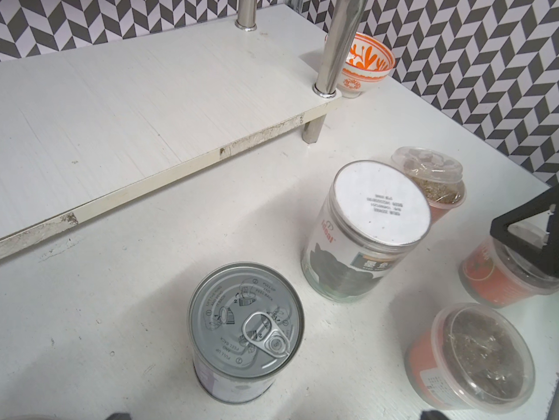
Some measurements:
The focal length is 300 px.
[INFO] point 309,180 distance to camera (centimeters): 38.7
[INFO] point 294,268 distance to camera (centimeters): 30.3
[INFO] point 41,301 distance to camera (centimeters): 22.7
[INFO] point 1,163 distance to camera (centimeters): 22.3
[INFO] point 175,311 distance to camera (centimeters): 24.8
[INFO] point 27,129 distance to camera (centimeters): 24.9
